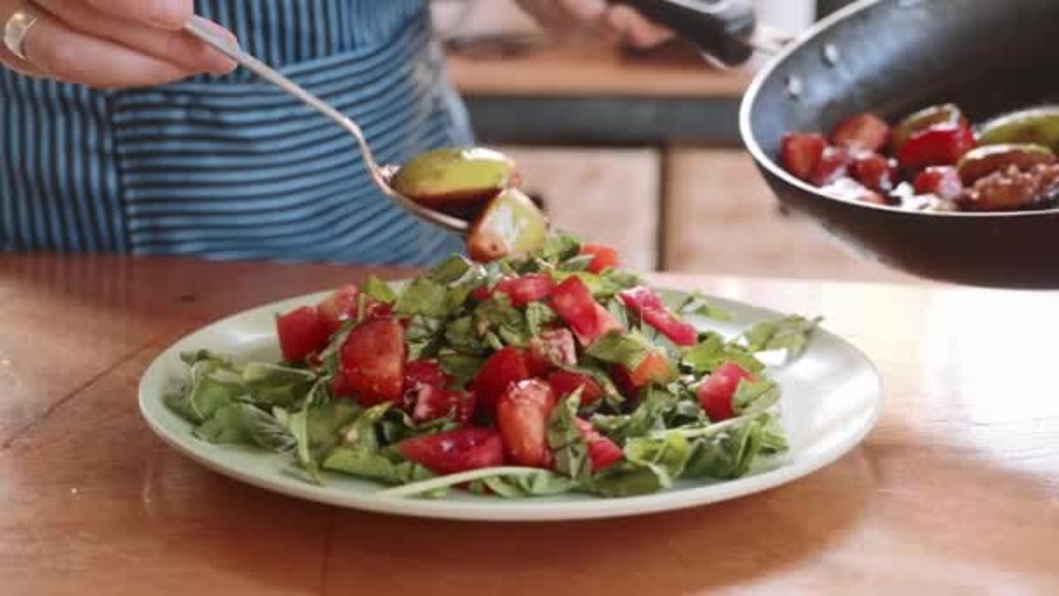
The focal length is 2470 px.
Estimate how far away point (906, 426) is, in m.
0.95
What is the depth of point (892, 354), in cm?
103.3
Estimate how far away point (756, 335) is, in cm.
98.3
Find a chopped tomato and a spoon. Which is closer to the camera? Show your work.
Chopped tomato: at (455, 450), depth ≈ 84.0 cm
Spoon: at (330, 114), depth ≈ 99.2 cm
Compare the depths: 84.0 < 99.2
Closer: chopped tomato
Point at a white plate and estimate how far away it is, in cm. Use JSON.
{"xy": [809, 426], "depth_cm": 90.3}
